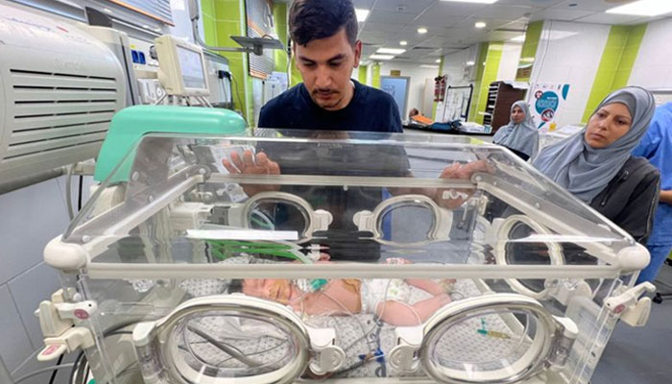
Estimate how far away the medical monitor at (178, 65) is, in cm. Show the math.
Edge pixels: (177, 36), (177, 95)
Actual size ≈ 18.6 cm
Size in the image = 95 - 36 = 59 px
Focal length ≈ 280 px
Depth = focal length · actual size / size in the image = 280 · 18.6 / 59 = 88.3 cm
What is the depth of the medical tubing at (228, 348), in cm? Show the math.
Edge pixels: (188, 326), (257, 366)
Actual size ≈ 15.6 cm
Size in the image = √((257 - 188)² + (366 - 326)²) = 80 px
Depth = focal length · actual size / size in the image = 280 · 15.6 / 80 = 54.6 cm
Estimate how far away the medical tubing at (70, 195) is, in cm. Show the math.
Edge pixels: (71, 164), (69, 220)
Actual size ≈ 14.3 cm
Size in the image = √((71 - 69)² + (220 - 164)²) = 56 px
Depth = focal length · actual size / size in the image = 280 · 14.3 / 56 = 71.5 cm
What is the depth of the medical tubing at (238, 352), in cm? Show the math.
Edge pixels: (206, 337), (259, 366)
Actual size ≈ 12.1 cm
Size in the image = √((259 - 206)² + (366 - 337)²) = 60 px
Depth = focal length · actual size / size in the image = 280 · 12.1 / 60 = 56.5 cm
